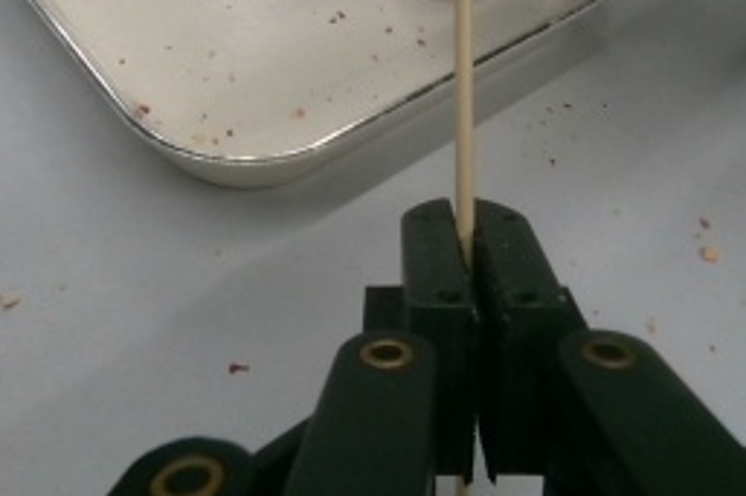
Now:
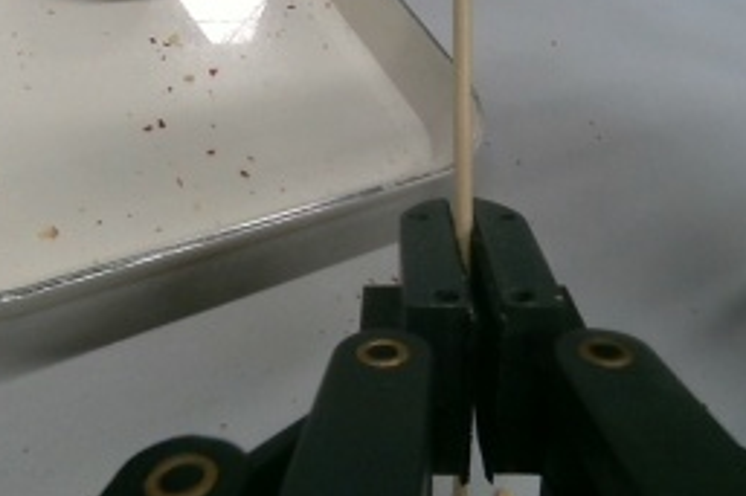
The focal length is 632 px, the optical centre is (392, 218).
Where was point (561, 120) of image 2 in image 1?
out of view
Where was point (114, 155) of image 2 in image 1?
[317, 46]
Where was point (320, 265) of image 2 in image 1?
[505, 104]
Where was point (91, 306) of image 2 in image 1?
[347, 163]
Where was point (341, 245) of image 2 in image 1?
[515, 86]
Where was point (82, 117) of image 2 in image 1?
[280, 21]
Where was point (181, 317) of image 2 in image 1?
[416, 160]
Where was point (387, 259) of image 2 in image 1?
[555, 91]
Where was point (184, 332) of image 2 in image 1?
[422, 170]
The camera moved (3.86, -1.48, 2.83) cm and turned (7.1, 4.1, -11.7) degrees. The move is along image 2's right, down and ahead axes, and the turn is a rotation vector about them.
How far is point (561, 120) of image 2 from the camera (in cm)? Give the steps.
Same point in image 1: out of view, so can't triangulate
Depth ≈ 22.0 cm
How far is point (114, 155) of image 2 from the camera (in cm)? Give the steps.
Same point in image 1: (317, 46)
Lens distortion: small
Corrected for the turn = (317, 46) rotated by (-7.1, -4.1, 11.7) degrees = (302, 110)
Shift in x = 302 - 114 = 188 px
Pixels from centre = 302 - 392 = -90 px
Depth = (focal length × move right - pixels from centre × move ahead) / shift = (632 × 3.86 - (-90) × 2.83) / 188 = (2439.52 - (-254.7)) / 188 = 2694.22 / 188 = 14.3 cm
